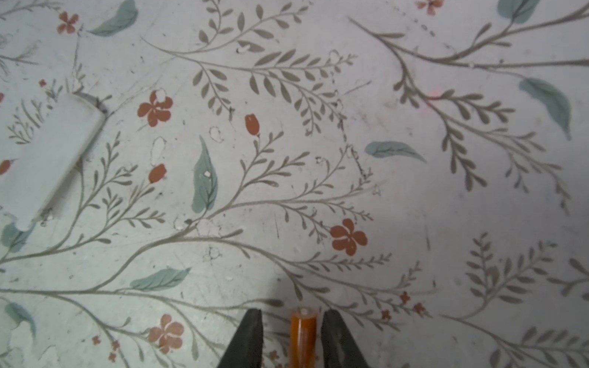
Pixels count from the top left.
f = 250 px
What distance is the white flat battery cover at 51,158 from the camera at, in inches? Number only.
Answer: 4.6
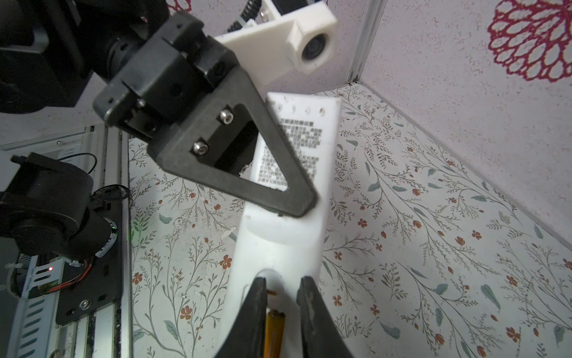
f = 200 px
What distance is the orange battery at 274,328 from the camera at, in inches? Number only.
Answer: 3.4
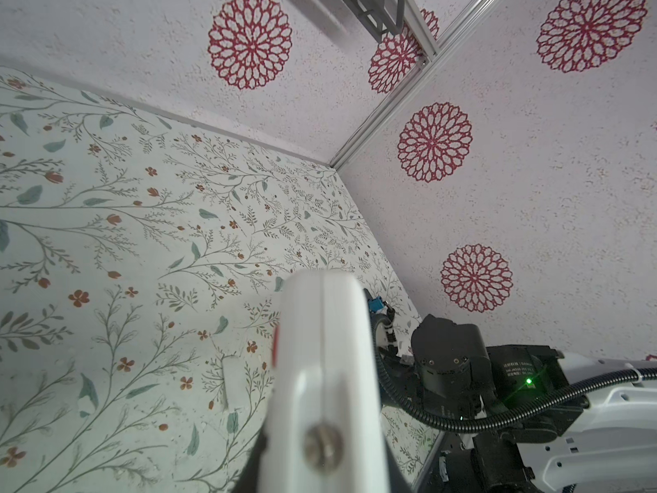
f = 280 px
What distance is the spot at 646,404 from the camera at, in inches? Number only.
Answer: 10.5
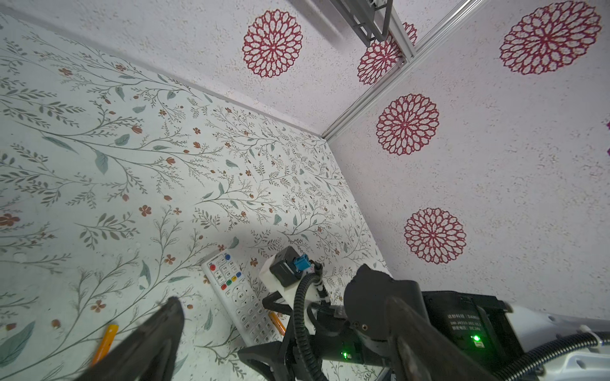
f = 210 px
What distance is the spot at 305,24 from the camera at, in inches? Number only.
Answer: 22.2
